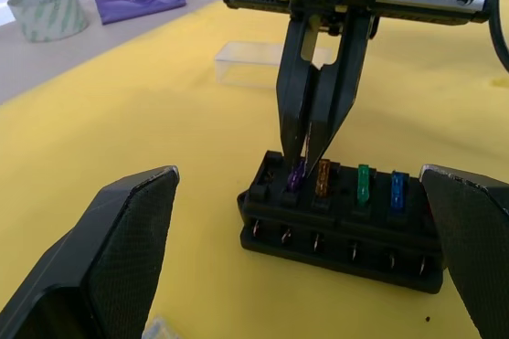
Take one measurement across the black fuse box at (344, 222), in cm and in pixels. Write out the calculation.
Real span ≈ 5.0 cm
Edges: (333, 270), (357, 168)
Span in pixels = sqrt((357 - 333)^2 + (270 - 168)^2) = 105 px
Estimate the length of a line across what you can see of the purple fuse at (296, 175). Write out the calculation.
Real span ≈ 1.7 cm
Edges: (289, 190), (304, 161)
Span in pixels = sqrt((304 - 289)^2 + (190 - 161)^2) = 33 px
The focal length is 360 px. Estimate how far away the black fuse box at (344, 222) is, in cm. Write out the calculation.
Depth = focal length * real span / span in pixels = 360 * 5.0 / 105 = 17.1 cm
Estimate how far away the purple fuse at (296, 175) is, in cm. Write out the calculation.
Depth = focal length * real span / span in pixels = 360 * 1.7 / 33 = 18.5 cm
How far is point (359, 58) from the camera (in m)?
0.151
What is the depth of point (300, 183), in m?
0.175
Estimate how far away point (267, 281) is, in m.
0.168
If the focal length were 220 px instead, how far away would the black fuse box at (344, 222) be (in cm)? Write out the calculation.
Depth = focal length * real span / span in pixels = 220 * 5.0 / 105 = 10.5 cm
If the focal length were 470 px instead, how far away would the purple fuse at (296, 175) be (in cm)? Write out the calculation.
Depth = focal length * real span / span in pixels = 470 * 1.7 / 33 = 24.2 cm
